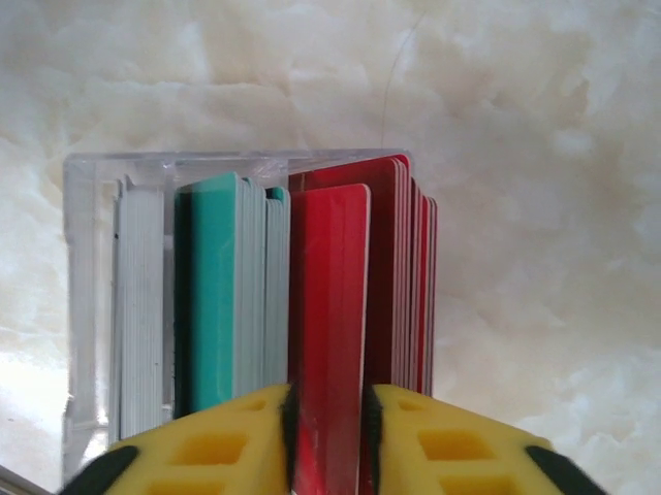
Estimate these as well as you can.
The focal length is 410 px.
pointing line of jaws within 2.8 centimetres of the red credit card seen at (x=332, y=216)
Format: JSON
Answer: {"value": false}
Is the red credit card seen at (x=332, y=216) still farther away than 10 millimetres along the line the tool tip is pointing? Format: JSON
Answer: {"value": true}
